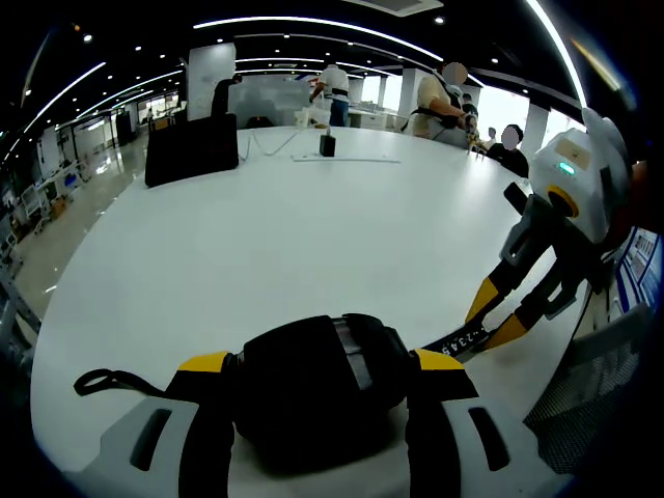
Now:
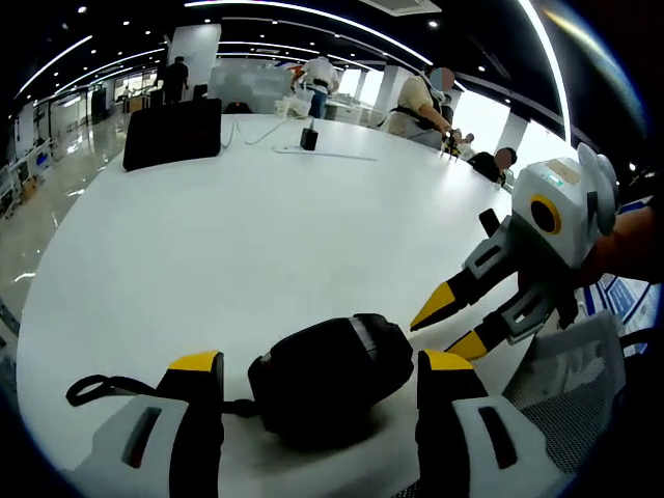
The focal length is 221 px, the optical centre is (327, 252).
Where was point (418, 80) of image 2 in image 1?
[431, 78]
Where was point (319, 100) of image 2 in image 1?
[340, 109]
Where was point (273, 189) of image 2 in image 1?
[291, 196]
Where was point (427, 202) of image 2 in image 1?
[455, 200]
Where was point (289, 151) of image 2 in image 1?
[308, 159]
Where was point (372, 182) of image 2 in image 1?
[396, 183]
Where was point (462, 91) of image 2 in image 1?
[480, 87]
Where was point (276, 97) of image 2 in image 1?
[296, 108]
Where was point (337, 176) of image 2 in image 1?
[358, 180]
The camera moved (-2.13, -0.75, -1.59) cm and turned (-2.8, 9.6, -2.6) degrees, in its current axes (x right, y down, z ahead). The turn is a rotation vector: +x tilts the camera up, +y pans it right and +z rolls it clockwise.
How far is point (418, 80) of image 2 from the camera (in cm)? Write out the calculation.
In image 1: (431, 78)
Lens distortion: too large to triangulate
Estimated depth ≈ 113.4 cm
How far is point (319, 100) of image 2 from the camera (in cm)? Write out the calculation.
In image 1: (340, 109)
Lens distortion: too large to triangulate
Estimated depth ≈ 234.0 cm
